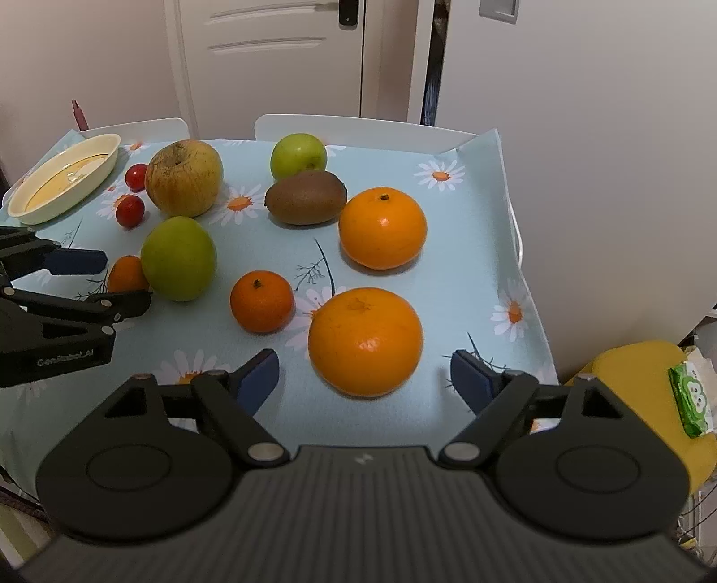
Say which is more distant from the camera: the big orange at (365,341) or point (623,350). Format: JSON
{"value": "point (623,350)"}
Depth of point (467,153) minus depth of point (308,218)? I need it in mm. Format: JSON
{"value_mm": 69}
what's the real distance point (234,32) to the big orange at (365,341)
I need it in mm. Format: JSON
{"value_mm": 1369}
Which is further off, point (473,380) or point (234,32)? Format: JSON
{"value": "point (234,32)"}
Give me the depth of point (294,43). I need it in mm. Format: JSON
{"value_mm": 1002}
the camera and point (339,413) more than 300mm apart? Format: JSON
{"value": false}
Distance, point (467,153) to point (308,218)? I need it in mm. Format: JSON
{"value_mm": 191}
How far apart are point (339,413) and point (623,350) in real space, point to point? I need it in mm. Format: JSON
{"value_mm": 722}
